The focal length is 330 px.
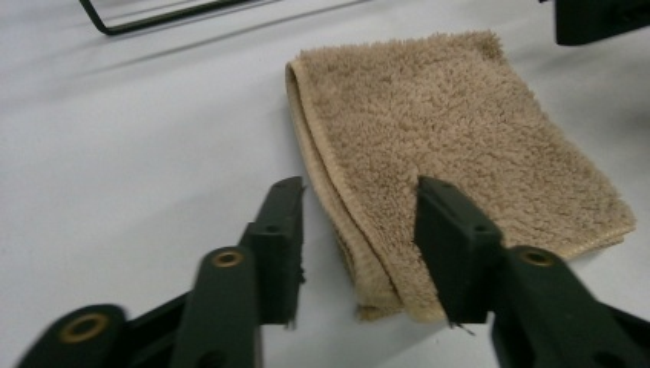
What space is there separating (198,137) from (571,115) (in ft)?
0.68

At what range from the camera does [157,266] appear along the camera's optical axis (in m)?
0.13

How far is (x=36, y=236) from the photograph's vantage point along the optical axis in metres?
0.13

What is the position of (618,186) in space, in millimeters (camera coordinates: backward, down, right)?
(-170, 1, 153)

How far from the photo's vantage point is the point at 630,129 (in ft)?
0.63

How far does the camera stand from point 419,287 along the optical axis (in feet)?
0.36

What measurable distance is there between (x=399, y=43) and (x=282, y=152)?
83 mm

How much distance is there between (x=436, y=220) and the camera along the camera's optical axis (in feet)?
0.27

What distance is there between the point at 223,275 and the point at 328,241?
79mm

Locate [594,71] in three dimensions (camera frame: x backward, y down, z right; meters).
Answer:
(-0.212, -0.072, 0.175)

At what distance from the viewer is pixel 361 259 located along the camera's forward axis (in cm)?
12.1

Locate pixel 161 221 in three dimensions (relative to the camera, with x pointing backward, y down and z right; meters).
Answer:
(-0.136, 0.016, -0.067)

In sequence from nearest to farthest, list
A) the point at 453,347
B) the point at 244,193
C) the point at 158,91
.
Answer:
the point at 453,347 → the point at 244,193 → the point at 158,91

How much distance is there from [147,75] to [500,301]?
7.20 inches

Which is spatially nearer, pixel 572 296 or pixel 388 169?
pixel 572 296

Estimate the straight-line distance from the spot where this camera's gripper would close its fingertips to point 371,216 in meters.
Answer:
0.02

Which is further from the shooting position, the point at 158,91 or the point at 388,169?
the point at 158,91

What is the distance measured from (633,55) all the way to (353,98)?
0.702 feet

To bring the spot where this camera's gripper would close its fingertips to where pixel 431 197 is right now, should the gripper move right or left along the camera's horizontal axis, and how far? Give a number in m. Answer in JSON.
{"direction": "right", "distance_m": 0.018}

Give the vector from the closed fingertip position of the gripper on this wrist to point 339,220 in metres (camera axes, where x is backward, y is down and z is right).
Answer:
(-0.015, 0.007, -0.005)

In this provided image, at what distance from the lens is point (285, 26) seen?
0.659 ft

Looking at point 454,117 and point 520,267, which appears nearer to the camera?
point 520,267

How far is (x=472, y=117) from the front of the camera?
162mm

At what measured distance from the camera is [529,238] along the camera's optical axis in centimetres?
12.1

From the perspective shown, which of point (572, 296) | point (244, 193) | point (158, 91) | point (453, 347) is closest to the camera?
point (572, 296)

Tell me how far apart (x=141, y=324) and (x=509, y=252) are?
0.241 feet

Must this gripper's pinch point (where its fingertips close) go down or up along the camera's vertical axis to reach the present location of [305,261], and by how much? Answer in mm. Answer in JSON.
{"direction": "down", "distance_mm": 25}
